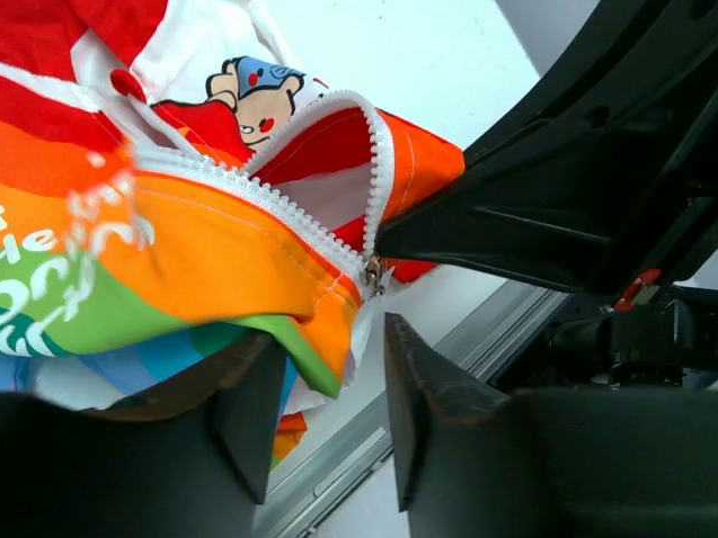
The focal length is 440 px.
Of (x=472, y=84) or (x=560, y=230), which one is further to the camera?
(x=472, y=84)

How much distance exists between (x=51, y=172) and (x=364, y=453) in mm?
287

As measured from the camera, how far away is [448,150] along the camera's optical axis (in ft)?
0.51

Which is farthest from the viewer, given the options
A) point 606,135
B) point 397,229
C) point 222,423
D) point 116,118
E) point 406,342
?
point 116,118

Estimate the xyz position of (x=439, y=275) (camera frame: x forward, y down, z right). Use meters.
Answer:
(0.419, 0.006, 0.075)

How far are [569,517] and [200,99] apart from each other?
0.33 m

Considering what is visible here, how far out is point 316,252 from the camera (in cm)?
15.1

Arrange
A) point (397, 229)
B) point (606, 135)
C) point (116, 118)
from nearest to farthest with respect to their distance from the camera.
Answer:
1. point (606, 135)
2. point (397, 229)
3. point (116, 118)

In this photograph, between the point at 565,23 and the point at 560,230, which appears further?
the point at 565,23

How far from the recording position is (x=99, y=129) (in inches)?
11.01

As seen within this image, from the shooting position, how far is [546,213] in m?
0.16

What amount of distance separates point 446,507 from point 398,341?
0.05 meters

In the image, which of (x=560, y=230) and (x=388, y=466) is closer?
(x=560, y=230)

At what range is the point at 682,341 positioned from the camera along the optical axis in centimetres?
32.7

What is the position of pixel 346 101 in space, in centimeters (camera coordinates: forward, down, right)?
(15.7, -5.9, -0.4)

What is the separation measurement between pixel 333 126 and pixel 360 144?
0.48 inches

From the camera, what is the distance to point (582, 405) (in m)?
0.03

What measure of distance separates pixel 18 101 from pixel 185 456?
0.973 ft

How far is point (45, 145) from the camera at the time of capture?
0.840ft

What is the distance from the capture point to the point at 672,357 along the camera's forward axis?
0.33 metres

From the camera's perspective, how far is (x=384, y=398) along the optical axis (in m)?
0.36

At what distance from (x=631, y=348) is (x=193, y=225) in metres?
0.35

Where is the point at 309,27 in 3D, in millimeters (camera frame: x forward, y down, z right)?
(414, -227, -47)
